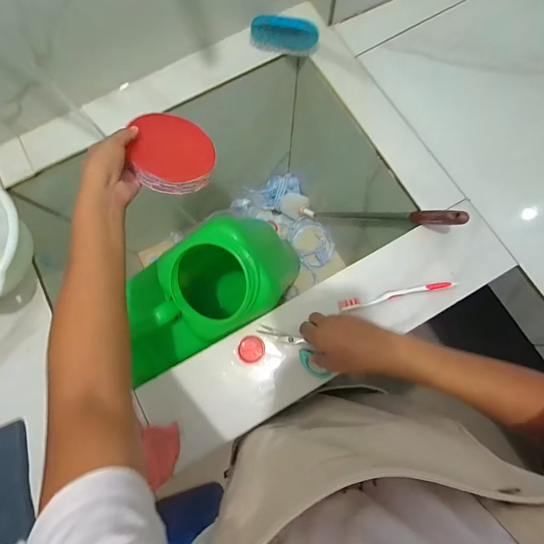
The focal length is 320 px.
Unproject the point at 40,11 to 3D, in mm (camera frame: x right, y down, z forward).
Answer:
(-320, -359, 445)

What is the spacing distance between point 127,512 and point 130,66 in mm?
654

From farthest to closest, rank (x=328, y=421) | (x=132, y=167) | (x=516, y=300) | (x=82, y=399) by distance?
(x=516, y=300)
(x=132, y=167)
(x=328, y=421)
(x=82, y=399)

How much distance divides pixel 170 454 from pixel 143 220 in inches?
32.17

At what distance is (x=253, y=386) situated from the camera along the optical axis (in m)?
0.47

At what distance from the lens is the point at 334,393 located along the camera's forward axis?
520 millimetres

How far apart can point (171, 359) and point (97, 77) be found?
50.5cm

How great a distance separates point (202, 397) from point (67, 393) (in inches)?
8.50

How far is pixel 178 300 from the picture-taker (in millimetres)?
454

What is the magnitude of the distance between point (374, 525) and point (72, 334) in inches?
11.25

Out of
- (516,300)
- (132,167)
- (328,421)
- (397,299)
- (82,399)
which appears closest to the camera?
(82,399)

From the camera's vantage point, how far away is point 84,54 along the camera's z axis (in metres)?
0.52

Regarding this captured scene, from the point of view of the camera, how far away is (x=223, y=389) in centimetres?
46.6

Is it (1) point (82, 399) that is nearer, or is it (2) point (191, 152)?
(1) point (82, 399)

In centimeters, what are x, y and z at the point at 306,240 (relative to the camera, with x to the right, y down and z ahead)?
(10.5, -9.5, 98.1)

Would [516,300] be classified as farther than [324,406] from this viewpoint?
Yes

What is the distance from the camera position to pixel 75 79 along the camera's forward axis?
54.6 cm

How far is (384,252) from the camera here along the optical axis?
506 millimetres

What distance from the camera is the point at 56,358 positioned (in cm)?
29.1

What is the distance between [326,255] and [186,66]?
567 mm

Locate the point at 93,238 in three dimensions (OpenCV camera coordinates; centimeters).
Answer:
(-18.6, -3.5, 33.5)

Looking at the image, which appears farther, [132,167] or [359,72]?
[359,72]

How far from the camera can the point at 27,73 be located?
0.50m
